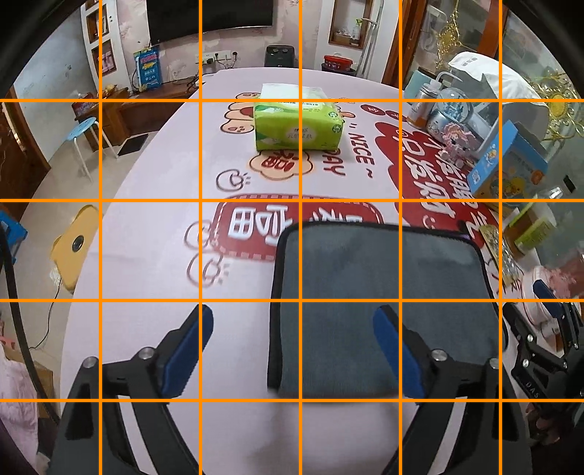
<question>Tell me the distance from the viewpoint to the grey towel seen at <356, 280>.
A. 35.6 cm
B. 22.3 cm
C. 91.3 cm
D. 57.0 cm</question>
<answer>B. 22.3 cm</answer>
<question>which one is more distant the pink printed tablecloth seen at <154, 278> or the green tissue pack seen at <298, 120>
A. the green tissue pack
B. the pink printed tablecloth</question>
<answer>A. the green tissue pack</answer>
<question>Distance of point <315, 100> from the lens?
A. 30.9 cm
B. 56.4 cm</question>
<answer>A. 30.9 cm</answer>
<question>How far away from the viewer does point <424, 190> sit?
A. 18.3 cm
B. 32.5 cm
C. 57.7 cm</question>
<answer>B. 32.5 cm</answer>
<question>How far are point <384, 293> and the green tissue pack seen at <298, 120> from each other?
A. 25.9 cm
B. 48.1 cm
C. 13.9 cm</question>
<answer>A. 25.9 cm</answer>
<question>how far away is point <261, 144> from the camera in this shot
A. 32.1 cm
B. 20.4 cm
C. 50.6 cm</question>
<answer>A. 32.1 cm</answer>
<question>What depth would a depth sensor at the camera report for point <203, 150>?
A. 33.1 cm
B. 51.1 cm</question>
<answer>A. 33.1 cm</answer>
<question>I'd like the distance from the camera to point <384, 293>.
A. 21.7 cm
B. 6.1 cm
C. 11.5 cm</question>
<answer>A. 21.7 cm</answer>
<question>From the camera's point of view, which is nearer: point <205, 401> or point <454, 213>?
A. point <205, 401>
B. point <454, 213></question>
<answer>A. point <205, 401></answer>
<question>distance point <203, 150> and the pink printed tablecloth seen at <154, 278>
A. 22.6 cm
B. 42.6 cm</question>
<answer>A. 22.6 cm</answer>
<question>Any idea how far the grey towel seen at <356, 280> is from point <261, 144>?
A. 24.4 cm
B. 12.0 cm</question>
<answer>A. 24.4 cm</answer>
